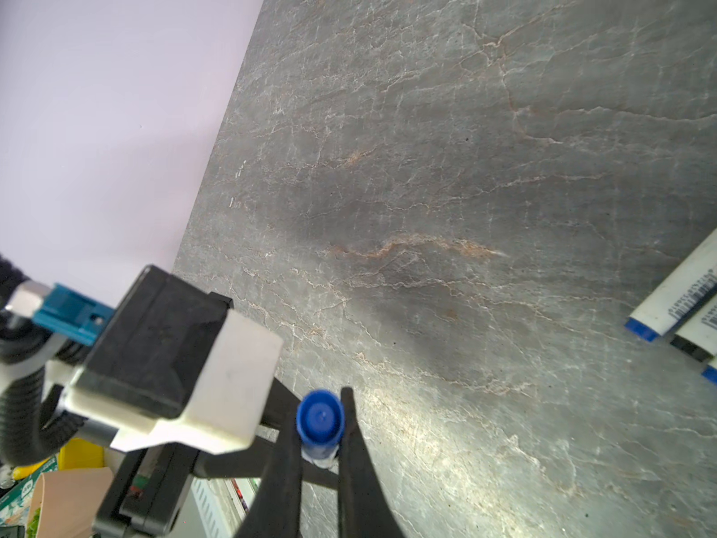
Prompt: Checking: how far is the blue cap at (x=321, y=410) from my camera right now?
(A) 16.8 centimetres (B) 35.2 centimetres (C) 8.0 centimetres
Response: C

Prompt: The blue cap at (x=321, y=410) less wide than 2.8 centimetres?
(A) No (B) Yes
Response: B

